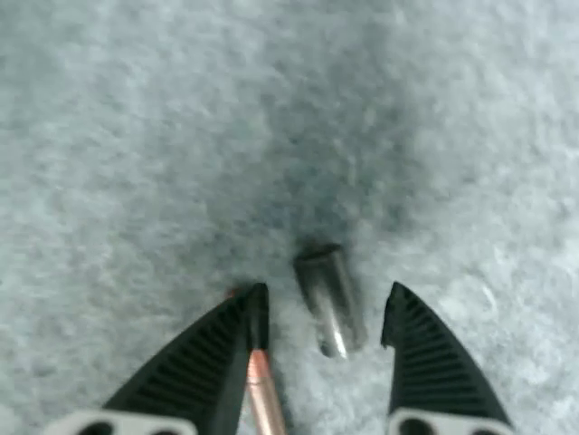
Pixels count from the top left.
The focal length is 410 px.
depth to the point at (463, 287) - 15.3 cm
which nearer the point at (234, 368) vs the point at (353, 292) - the point at (234, 368)
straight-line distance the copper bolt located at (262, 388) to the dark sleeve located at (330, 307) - 3.4 cm
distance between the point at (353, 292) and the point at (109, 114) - 9.8 cm
